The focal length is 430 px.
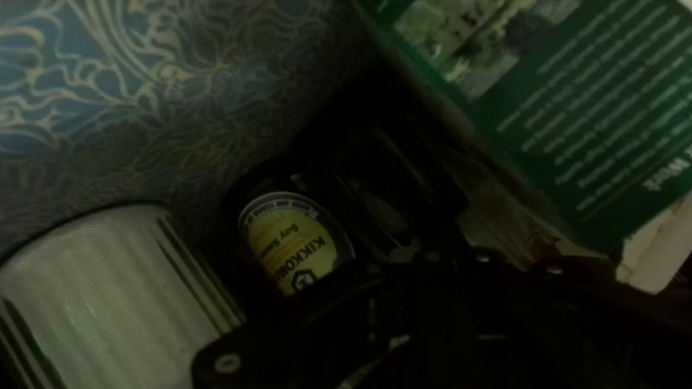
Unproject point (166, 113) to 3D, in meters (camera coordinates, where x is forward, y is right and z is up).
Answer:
(0.130, -0.054, 0.024)

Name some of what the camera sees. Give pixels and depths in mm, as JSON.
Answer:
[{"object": "lowest shelf", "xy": [61, 97], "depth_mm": 101}, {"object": "soy sauce bottle", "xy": [296, 238], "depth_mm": 191}, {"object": "green box", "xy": [551, 106], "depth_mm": 113}]

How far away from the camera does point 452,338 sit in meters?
0.085

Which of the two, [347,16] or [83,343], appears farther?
[347,16]

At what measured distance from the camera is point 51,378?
0.129 metres

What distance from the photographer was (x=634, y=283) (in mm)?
172

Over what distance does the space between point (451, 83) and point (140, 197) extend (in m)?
0.115

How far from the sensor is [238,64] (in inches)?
5.28

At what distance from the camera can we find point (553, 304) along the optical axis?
98 millimetres

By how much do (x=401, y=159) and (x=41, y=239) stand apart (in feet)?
0.456

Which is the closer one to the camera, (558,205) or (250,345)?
(250,345)

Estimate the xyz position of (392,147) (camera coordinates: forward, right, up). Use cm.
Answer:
(20.0, 2.2, 2.2)

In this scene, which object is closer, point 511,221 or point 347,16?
point 347,16

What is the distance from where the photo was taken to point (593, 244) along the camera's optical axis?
0.362 feet

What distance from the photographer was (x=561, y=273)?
0.382 feet

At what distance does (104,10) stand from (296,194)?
4.64 inches

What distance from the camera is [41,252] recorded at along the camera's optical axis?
132 millimetres

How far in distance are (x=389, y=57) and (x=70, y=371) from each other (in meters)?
0.147
